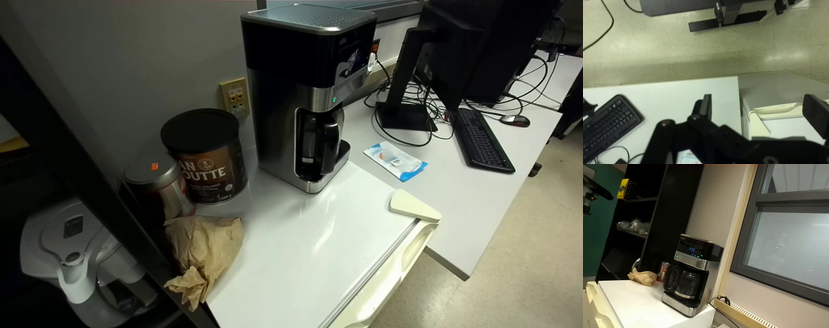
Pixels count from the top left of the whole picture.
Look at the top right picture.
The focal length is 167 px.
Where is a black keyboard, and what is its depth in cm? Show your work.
Location: (609, 127)
Edge pixels: (593, 116), (614, 143)
Size in the image = sqrt((614 - 593)^2 + (143 - 116)^2) = 34 px
Actual size: about 14.3 cm
Depth = focal length * actual size / size in the image = 167 * 14.3 / 34 = 70.2 cm
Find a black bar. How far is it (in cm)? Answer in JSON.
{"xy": [702, 25], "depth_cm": 130.6}
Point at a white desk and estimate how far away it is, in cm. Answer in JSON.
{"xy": [675, 93], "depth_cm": 71.9}
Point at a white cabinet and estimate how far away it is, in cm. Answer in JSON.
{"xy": [789, 127], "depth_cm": 60.8}
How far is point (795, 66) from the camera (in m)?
1.41
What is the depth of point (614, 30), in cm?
137.2
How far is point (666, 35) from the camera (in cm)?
138.1
